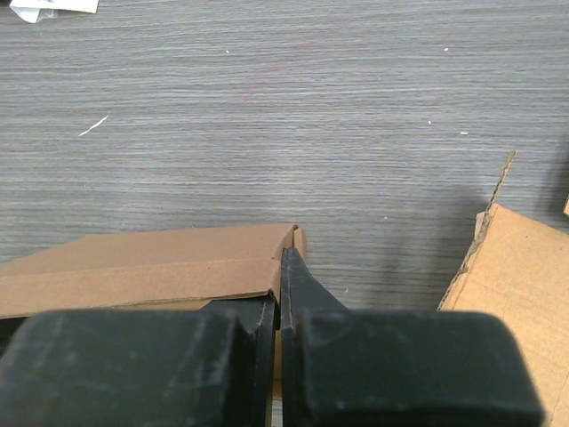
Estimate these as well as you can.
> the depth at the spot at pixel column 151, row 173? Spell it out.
twenty-four centimetres
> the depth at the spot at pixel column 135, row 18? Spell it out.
twenty-eight centimetres
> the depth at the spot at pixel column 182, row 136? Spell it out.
twenty-four centimetres
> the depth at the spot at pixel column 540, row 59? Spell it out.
twenty-two centimetres
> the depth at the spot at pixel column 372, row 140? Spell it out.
twenty-two centimetres
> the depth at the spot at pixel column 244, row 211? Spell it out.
twenty-two centimetres
